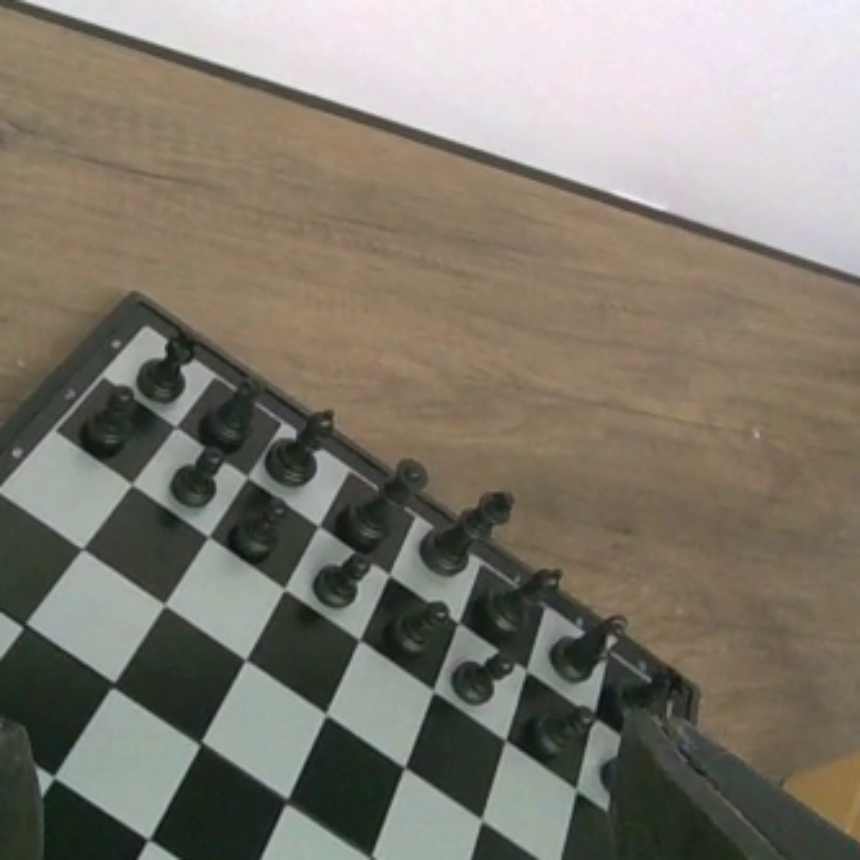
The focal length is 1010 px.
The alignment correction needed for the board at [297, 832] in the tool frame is 0.8 centimeters to the left and 16.8 centimeters down.
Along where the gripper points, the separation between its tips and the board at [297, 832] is 14.8 centimeters.
